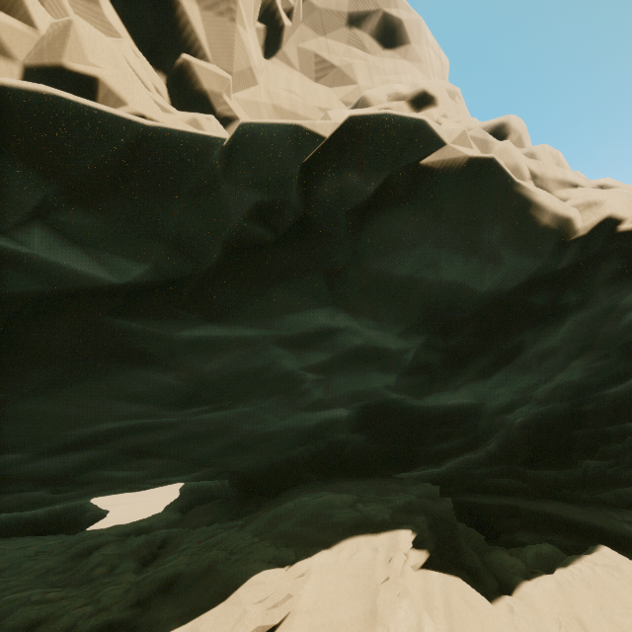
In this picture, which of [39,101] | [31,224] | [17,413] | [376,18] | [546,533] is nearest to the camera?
[39,101]

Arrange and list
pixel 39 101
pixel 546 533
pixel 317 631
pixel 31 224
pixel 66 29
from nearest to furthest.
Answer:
pixel 39 101 < pixel 31 224 < pixel 317 631 < pixel 66 29 < pixel 546 533

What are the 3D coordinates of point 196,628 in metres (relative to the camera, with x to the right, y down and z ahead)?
(-1.58, 4.11, 4.15)

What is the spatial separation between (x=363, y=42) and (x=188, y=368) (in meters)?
23.3

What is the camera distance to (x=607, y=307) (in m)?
7.32

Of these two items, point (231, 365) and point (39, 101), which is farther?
point (231, 365)

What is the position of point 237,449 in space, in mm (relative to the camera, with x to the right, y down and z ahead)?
(-2304, 3927, 9273)

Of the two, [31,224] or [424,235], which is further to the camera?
[424,235]

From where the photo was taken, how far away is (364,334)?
654cm

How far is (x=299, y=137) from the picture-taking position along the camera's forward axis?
3.66 meters

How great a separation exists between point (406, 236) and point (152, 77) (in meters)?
12.7

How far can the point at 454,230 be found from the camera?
514cm

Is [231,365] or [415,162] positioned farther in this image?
[231,365]

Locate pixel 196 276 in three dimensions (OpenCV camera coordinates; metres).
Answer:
(-1.66, -0.55, 4.36)

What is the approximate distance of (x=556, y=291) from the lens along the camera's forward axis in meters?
6.70

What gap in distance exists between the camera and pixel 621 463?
39.6 feet

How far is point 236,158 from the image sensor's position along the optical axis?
3662 millimetres

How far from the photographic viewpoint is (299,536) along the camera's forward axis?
595cm

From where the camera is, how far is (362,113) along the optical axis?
358 cm

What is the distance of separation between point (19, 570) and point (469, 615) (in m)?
10.3

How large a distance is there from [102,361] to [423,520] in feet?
23.1

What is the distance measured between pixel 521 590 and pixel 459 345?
4874 millimetres

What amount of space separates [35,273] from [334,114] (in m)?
4.21
